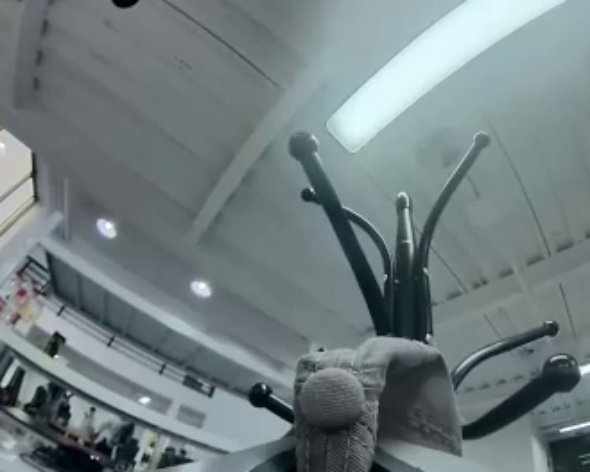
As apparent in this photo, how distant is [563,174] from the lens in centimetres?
116.7

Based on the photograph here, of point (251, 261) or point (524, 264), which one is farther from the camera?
point (251, 261)

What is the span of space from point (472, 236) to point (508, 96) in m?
0.898

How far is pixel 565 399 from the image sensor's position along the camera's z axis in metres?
2.082

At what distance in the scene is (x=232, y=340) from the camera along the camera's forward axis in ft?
7.701

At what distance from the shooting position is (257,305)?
221.8 centimetres

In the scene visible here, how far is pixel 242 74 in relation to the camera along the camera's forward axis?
1.453 m

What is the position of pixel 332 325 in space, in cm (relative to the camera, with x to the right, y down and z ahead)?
(35.4, 85.1, 246.1)

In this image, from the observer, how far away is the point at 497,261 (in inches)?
64.76

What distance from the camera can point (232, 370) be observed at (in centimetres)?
137.3

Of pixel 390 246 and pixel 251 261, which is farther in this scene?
pixel 251 261

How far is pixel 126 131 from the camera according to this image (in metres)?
1.832

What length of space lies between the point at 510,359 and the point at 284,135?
3098 millimetres

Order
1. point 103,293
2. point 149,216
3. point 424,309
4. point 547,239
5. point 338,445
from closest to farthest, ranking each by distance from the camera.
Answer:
point 338,445 → point 424,309 → point 103,293 → point 547,239 → point 149,216

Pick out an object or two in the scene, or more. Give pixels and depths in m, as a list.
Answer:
- grey cap (352, 442): 0.066 m

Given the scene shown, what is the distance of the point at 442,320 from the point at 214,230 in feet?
6.651

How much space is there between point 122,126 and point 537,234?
291.7cm

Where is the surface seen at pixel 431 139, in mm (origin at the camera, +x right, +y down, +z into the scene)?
(533, -415, 1027)
